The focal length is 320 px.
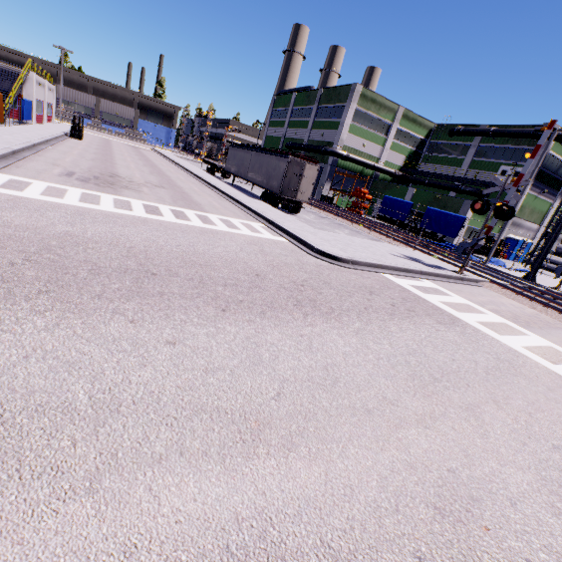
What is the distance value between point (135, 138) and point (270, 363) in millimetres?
82718

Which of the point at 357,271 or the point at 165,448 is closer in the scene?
the point at 165,448

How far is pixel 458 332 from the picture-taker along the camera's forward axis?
28.9 feet

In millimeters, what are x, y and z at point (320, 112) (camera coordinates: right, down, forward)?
(5721, -24944, 47789)

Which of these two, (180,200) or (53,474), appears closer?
(53,474)

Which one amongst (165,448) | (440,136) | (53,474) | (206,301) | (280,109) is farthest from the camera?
(280,109)

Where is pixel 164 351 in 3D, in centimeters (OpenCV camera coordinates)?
(-161, 97, 433)

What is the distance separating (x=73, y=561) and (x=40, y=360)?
225 centimetres

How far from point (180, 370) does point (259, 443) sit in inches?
55.5

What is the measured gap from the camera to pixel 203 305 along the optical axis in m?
5.95

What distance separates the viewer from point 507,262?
3684 cm

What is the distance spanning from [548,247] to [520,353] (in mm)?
18296

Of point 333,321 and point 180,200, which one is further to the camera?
point 180,200

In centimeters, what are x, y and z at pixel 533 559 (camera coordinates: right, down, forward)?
(237, 262, 305)

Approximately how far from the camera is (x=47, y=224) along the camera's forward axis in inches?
297

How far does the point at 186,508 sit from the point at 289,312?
14.8 ft

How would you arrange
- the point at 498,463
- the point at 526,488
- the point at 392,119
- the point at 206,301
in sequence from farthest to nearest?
the point at 392,119, the point at 206,301, the point at 498,463, the point at 526,488

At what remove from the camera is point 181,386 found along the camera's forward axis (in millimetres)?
3799

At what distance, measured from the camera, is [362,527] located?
2.83 m

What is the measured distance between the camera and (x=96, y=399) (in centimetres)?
325

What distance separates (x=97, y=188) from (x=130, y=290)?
379 inches

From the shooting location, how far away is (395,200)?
33.8 metres

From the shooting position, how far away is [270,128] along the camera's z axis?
2409 inches
